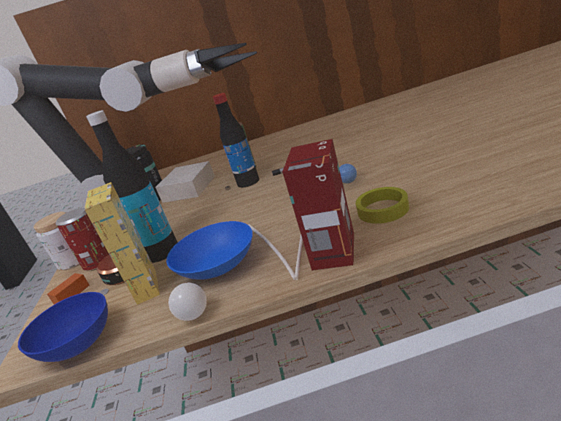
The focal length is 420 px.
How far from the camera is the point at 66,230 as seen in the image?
84.6 centimetres

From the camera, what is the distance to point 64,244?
2.964ft

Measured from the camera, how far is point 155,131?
4.484 ft

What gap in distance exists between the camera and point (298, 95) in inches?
54.84

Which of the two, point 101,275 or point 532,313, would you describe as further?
point 101,275

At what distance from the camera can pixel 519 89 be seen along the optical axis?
1.15 meters

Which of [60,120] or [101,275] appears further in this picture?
[60,120]

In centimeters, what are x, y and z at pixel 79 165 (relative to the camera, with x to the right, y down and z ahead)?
(-44.2, -9.8, 93.0)

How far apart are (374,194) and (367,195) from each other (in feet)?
0.05

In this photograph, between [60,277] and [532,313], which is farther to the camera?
[60,277]

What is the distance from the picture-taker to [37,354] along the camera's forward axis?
0.60 m

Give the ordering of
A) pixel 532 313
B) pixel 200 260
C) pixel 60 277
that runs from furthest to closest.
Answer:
pixel 60 277, pixel 200 260, pixel 532 313

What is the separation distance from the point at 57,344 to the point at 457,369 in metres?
0.62

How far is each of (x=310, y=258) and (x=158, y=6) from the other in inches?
37.63

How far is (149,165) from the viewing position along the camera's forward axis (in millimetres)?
1116

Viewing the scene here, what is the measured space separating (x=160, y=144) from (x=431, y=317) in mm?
1143

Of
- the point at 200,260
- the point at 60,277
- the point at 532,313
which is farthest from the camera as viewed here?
the point at 60,277

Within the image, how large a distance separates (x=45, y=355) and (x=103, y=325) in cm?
8.6

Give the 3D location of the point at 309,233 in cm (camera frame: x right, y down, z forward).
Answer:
(4.5, 3.6, 64.4)

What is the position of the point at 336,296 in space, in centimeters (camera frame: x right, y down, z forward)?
(23.5, 35.9, 175.8)

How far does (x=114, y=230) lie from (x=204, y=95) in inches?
30.77

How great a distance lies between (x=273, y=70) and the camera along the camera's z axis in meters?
1.35

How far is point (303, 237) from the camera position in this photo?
2.129 feet
